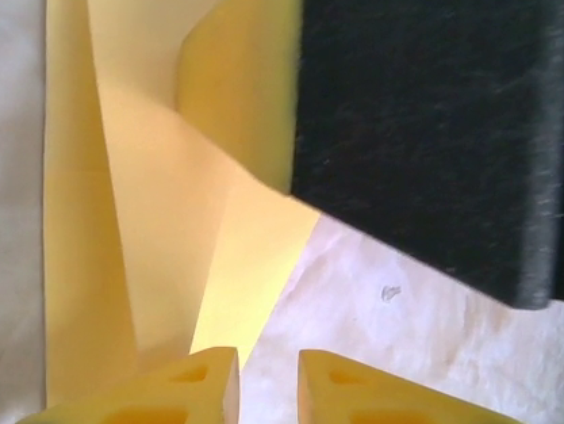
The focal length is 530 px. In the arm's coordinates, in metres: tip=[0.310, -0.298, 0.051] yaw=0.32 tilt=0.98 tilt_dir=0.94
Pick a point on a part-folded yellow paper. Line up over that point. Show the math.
Part-folded yellow paper: pixel (168, 248)
Where the gripper would land: (153, 342)
Gap right in the picture ≈ 0.004 m
Gap up in the picture ≈ 0.020 m
Picture right, in the arm's axes = (cos(yaw), sin(yaw)) = (cos(0.32), sin(0.32)) = (0.949, 0.315)
Picture up, in the arm's axes = (-sin(yaw), cos(yaw)) = (-0.315, 0.949)
Move = gap right × picture right + gap up × picture up = 0.004 × (0.949, 0.315) + 0.020 × (-0.315, 0.949) = (-0.003, 0.020) m
New position = tip + move = (0.310, -0.298) + (-0.003, 0.020) = (0.307, -0.278) m
Distance to move = √((-0.003)² + 0.020²) = 0.02022 m
Lined up already (within 0.02 m)? 0.02022 ≥ 0.02, so no
